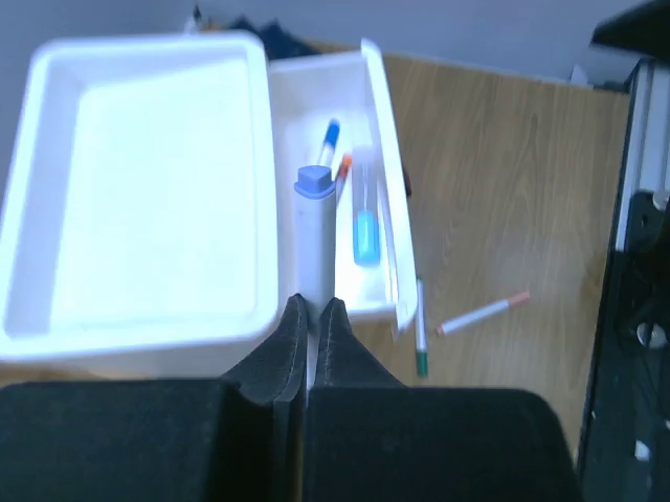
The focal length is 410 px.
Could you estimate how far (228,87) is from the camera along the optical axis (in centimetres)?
36.0

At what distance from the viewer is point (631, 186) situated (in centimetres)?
53.4

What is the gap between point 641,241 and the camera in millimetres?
501

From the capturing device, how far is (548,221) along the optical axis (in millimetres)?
537

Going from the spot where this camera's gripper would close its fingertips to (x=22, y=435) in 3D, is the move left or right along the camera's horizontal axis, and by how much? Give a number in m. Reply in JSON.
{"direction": "left", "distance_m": 0.018}

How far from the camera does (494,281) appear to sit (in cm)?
51.8

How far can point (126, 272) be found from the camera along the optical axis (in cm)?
31.0

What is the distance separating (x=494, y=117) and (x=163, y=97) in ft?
1.50

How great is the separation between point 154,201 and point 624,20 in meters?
0.34

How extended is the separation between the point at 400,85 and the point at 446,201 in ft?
0.69

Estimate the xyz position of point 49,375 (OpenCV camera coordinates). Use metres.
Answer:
(-0.314, 0.131, 0.442)

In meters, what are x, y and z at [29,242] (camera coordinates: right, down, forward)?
(-0.224, -0.010, 0.294)

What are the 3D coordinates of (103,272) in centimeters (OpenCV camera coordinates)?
(-18.0, 1.3, 31.2)

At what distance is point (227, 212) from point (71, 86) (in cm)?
19.7

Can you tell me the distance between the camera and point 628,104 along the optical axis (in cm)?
58.3

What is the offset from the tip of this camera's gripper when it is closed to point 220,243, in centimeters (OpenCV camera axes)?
(-8.2, -2.9, 16.1)

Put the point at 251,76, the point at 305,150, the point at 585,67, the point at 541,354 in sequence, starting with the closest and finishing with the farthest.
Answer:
the point at 251,76 → the point at 305,150 → the point at 541,354 → the point at 585,67

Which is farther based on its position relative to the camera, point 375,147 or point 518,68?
point 518,68

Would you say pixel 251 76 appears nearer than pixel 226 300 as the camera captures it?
No

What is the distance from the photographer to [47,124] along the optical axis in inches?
12.93

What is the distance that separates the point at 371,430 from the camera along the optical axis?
0.104 ft

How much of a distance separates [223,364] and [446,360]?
26.2 centimetres

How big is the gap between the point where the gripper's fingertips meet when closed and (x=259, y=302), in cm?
14.1

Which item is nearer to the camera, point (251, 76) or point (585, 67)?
point (251, 76)

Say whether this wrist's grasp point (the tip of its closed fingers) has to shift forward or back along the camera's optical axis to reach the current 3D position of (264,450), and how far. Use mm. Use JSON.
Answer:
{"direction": "back", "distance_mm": 96}

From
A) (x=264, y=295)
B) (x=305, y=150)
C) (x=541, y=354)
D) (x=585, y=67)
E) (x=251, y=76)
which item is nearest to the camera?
(x=264, y=295)

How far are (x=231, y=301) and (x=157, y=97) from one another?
0.683 ft
